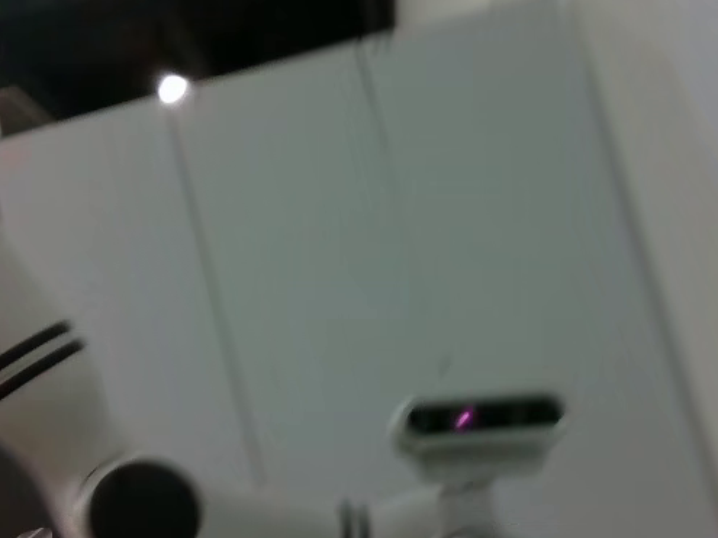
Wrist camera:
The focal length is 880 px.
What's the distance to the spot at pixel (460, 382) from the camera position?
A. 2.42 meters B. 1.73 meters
B
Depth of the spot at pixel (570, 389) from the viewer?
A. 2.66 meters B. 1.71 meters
B
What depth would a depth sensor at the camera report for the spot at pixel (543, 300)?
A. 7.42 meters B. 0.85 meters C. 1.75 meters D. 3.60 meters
C
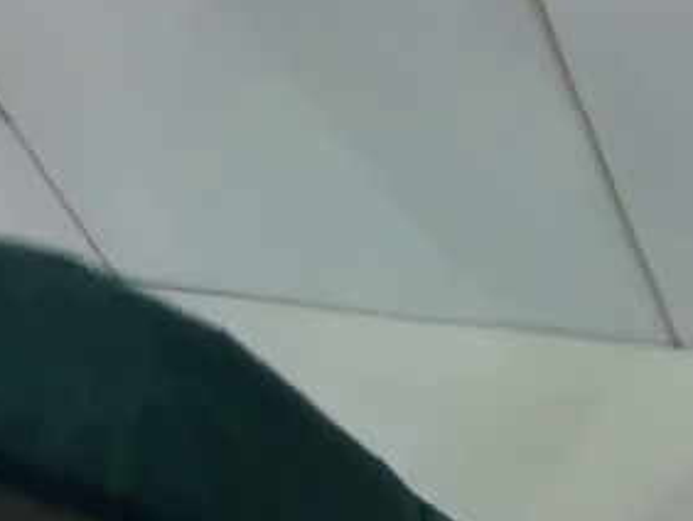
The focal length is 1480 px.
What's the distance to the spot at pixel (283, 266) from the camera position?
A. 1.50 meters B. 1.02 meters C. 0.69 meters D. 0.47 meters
C
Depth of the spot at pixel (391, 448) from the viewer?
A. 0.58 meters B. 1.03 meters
A
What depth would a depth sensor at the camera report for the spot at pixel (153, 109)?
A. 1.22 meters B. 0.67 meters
B
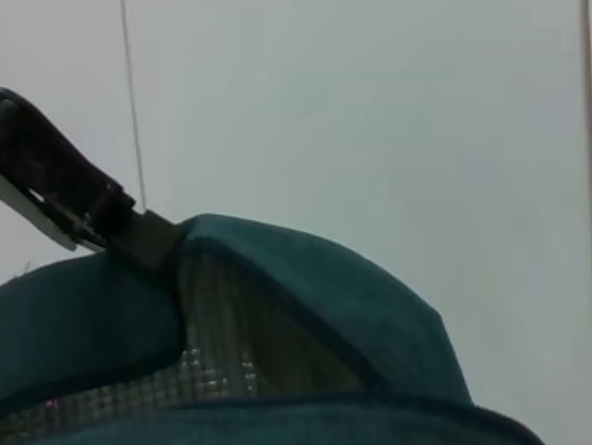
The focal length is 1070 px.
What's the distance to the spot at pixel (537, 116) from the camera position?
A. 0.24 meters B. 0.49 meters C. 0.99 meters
B
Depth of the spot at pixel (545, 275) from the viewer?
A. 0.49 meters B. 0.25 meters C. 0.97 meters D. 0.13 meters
A
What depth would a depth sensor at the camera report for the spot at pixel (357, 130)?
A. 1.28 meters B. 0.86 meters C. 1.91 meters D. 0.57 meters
D
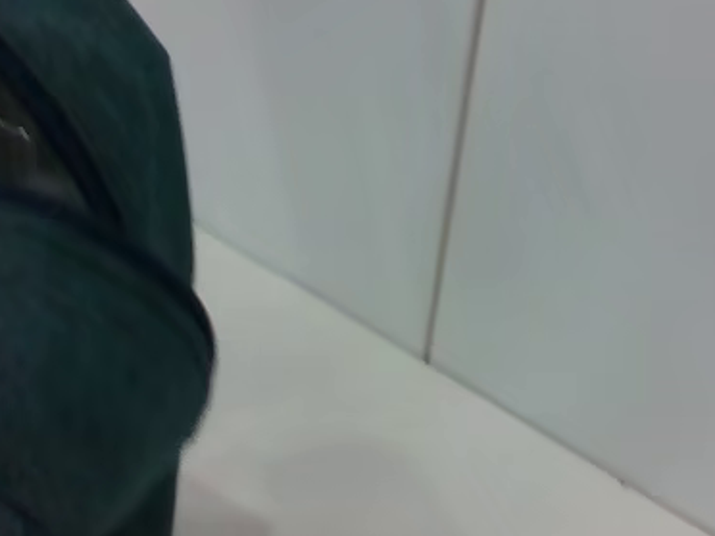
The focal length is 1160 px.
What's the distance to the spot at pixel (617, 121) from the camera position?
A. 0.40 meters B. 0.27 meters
A
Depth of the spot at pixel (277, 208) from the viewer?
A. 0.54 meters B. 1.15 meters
A
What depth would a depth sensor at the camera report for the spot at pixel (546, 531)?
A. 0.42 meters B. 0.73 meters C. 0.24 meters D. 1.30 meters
A
